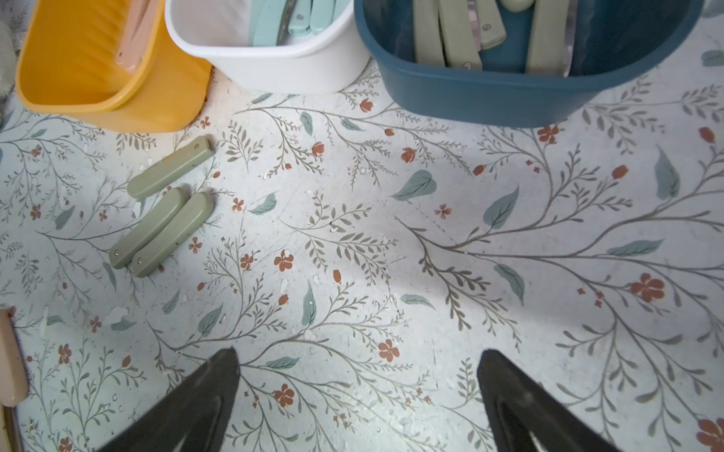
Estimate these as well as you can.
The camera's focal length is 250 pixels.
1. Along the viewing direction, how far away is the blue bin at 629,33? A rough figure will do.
15 centimetres.
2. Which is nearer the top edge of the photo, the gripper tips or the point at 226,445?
The gripper tips.
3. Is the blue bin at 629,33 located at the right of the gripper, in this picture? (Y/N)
Y.
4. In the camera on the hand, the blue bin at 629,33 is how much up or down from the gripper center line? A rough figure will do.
Up by 11 centimetres.
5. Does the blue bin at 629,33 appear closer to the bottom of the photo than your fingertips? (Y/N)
N.
